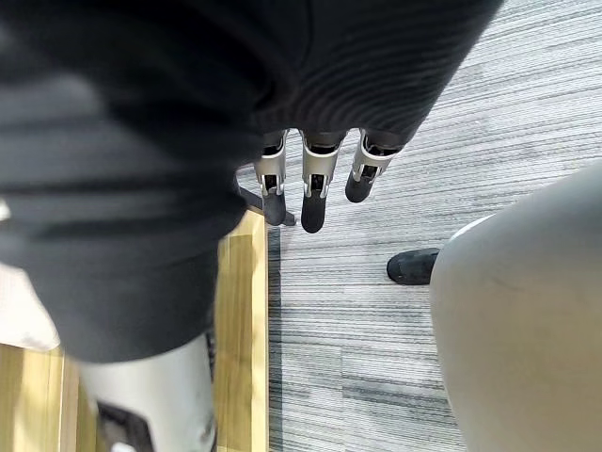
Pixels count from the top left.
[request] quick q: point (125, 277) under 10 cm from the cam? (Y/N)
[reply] Y
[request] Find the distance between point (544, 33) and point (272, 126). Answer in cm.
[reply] ~68.6 cm
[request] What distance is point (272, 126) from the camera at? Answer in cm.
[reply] ~7.6 cm
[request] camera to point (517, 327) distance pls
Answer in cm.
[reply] ~11.8 cm
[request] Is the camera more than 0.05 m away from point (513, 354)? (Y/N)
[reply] Y
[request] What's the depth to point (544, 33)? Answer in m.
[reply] ~0.482 m
